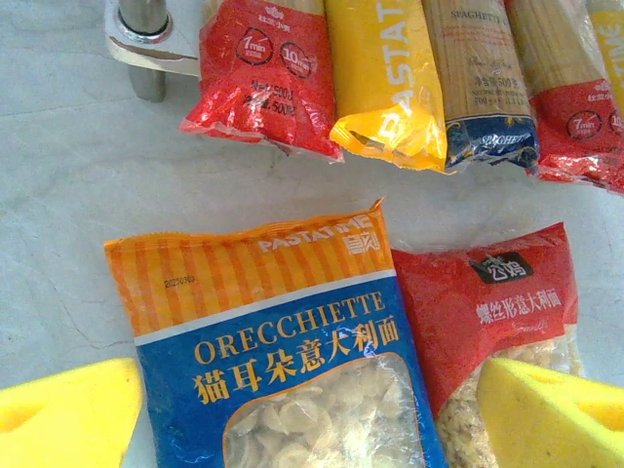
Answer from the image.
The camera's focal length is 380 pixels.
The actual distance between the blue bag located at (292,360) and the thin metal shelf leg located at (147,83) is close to 20 cm.
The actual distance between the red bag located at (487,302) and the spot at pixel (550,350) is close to 7 cm.
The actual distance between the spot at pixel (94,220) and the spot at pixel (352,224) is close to 17 cm.
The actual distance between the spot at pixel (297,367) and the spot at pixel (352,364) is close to 4 cm.
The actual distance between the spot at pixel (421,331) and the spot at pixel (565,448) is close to 21 cm.
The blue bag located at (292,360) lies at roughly 21 cm from the camera.
